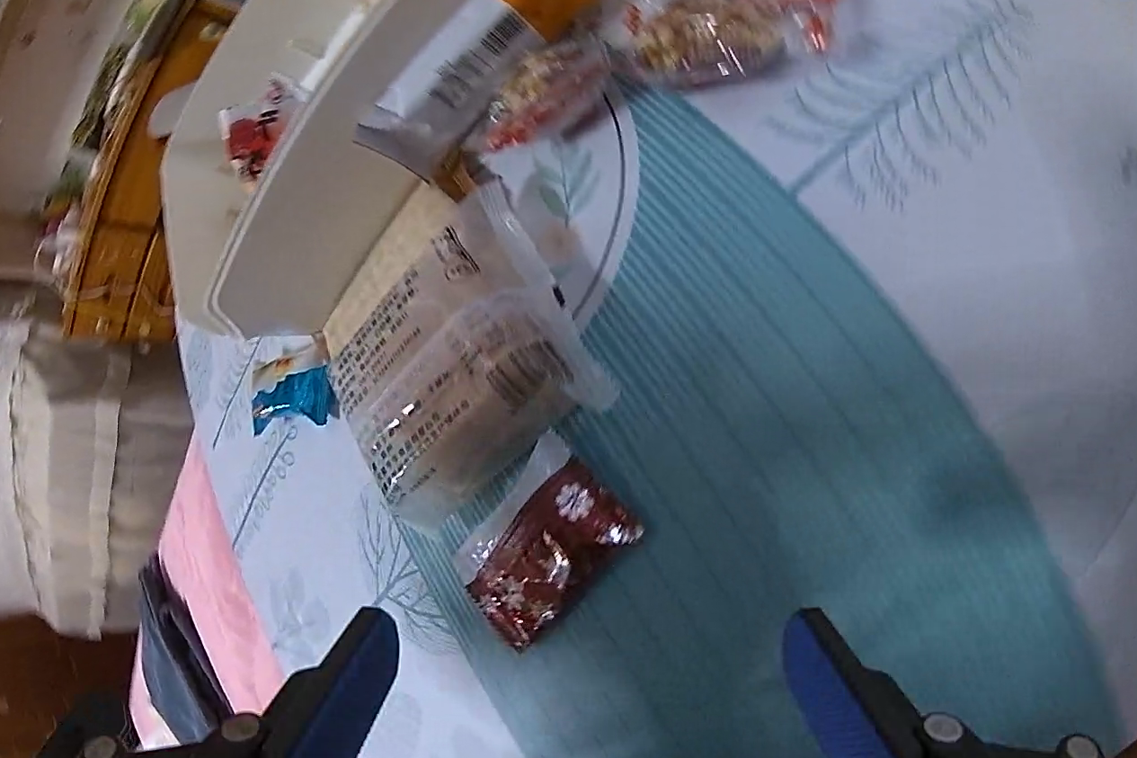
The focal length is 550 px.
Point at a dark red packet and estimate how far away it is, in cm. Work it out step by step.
Pixel: (570, 527)
Edges: (512, 518), (584, 592)
Apparent size = √((584 - 512)² + (592 - 518)²) = 103 px
Physical size ≈ 4.3 cm
Depth = focal length · physical size / apparent size = 550 · 4.3 / 103 = 23.0 cm
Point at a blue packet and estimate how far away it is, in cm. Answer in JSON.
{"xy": [306, 393], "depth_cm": 29.8}
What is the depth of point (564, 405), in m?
0.211
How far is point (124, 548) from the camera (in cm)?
141.6
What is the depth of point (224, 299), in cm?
21.7
